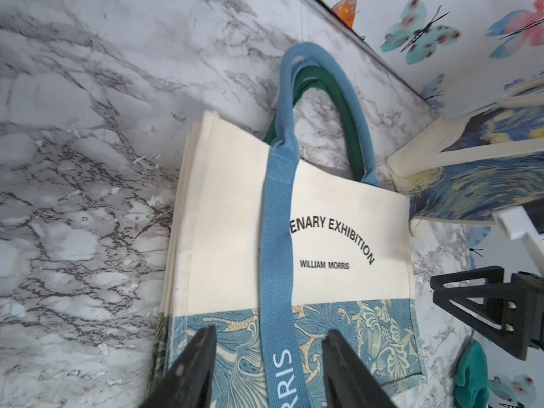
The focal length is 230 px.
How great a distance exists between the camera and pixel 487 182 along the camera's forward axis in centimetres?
37.8

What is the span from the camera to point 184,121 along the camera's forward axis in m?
0.22

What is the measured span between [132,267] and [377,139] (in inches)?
16.57

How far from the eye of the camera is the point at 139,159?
7.48 inches

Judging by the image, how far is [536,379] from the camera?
545 millimetres

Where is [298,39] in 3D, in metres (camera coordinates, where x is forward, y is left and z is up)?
(0.332, -0.037, 0.220)

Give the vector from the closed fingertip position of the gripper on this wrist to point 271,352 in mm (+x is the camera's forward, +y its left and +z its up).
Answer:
(97, -2, -65)

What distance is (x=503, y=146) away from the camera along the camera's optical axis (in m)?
0.33

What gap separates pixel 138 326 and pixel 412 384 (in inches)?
12.72

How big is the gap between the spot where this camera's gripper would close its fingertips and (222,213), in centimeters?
10.8

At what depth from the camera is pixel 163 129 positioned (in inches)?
8.05

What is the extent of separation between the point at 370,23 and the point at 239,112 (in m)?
0.36

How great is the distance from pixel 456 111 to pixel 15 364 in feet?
3.00

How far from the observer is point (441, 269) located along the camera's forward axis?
0.51 metres

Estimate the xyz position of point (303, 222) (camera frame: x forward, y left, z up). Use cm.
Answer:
(24.1, -3.3, -1.9)

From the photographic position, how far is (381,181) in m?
0.42

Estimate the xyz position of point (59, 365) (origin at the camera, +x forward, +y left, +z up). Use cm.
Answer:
(14.5, 14.0, -9.9)

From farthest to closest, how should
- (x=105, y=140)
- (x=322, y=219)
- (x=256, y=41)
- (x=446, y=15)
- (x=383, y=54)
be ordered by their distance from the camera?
1. (x=383, y=54)
2. (x=446, y=15)
3. (x=256, y=41)
4. (x=322, y=219)
5. (x=105, y=140)

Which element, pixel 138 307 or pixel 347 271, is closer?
pixel 138 307

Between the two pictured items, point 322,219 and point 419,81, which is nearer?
point 322,219

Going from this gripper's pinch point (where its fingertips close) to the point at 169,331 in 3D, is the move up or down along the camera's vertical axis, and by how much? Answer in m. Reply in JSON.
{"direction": "down", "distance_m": 0.031}

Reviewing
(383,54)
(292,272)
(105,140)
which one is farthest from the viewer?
(383,54)

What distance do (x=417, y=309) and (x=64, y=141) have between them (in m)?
0.54

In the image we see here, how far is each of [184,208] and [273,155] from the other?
0.09m

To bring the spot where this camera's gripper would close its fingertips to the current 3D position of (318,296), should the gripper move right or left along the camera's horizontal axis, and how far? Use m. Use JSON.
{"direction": "right", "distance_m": 0.051}

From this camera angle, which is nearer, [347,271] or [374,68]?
[347,271]

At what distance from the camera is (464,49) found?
0.49m
